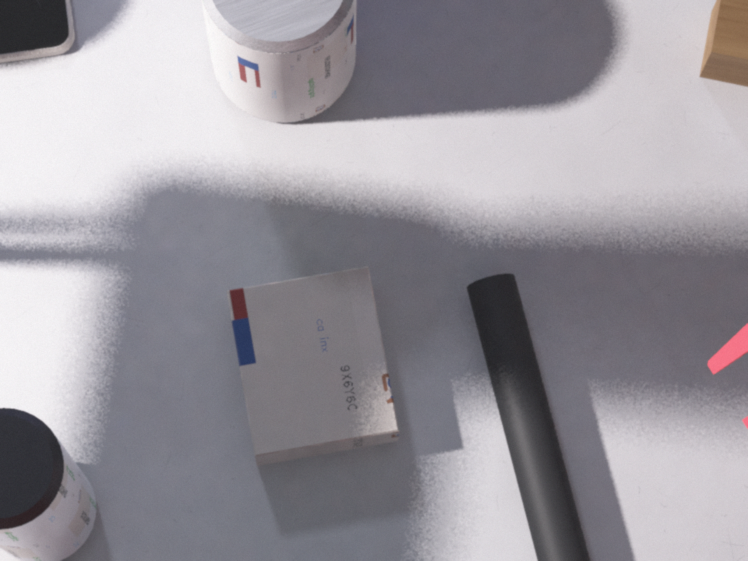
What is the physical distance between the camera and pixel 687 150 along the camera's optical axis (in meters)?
1.103

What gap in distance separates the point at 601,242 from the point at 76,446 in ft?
0.928

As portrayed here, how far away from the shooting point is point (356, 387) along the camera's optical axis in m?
1.041

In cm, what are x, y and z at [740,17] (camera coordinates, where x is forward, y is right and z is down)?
(108.2, 18.5, -13.3)

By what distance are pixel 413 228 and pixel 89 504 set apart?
0.710 ft

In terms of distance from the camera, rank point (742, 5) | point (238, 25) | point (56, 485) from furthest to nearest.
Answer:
point (742, 5), point (238, 25), point (56, 485)

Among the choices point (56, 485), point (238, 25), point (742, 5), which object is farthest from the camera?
point (742, 5)

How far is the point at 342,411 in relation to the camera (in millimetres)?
1038

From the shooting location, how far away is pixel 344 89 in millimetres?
1103

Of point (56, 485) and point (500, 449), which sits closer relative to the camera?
point (56, 485)

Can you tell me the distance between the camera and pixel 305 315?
1.050 metres

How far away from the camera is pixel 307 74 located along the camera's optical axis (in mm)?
1037

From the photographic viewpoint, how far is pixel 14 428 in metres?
0.927

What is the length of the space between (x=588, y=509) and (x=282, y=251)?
0.658 ft

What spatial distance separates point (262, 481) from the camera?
105.8 centimetres

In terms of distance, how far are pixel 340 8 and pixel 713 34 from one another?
0.670 ft

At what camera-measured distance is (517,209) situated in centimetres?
109.4

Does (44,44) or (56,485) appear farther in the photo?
(44,44)

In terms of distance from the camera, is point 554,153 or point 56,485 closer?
point 56,485

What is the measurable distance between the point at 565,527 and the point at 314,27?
26.6 centimetres

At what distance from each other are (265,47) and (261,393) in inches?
6.60

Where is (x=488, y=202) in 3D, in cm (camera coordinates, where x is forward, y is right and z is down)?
(109.5, 5.9, -4.0)

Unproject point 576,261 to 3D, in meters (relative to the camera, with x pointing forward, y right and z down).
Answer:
(1.088, 0.102, -0.010)
